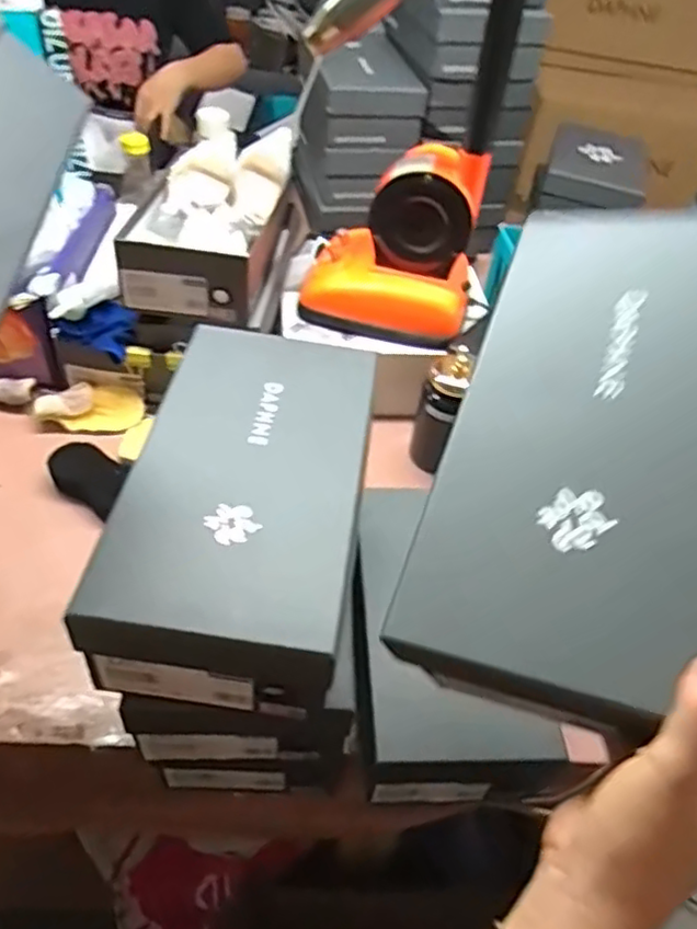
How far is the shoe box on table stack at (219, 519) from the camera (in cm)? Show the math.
Endpoints: (215, 326), (215, 705)
Real size ≈ 28.5 cm
Apparent size = 705 − 326 = 379 px
Focal length ≈ 710 px
Depth = focal length × real size ÷ apparent size = 710 × 28.5 ÷ 379 = 53.4 cm
